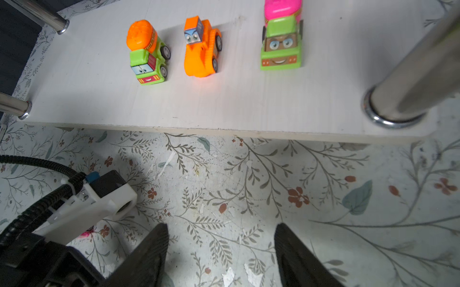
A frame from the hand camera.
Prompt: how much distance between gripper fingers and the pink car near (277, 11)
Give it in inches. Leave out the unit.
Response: 5.4

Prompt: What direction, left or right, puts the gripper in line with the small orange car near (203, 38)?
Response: left

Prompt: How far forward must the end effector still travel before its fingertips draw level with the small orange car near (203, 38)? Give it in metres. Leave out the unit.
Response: 0.101

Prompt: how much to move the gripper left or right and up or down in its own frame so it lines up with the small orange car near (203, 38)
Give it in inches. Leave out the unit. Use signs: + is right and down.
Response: [-0.5, -3.9]

